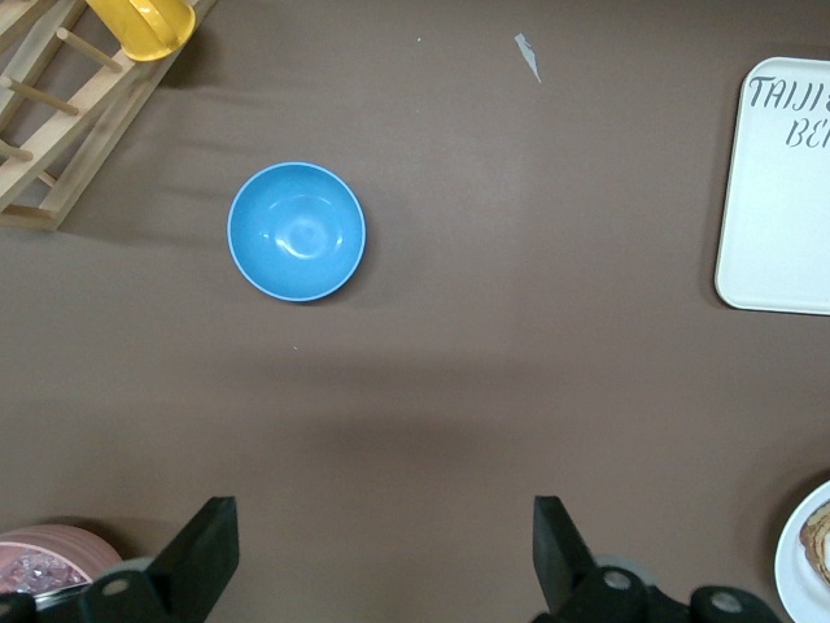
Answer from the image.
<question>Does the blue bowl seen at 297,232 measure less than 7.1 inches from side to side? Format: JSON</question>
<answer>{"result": true}</answer>
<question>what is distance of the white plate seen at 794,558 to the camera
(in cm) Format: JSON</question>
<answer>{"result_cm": 58.5}</answer>
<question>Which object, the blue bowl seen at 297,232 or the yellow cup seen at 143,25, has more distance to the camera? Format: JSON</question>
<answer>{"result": "blue bowl"}</answer>
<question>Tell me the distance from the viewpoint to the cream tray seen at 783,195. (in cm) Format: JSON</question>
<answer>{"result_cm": 54.6}</answer>
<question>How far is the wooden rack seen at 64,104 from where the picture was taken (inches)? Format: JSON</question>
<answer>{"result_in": 17.4}</answer>
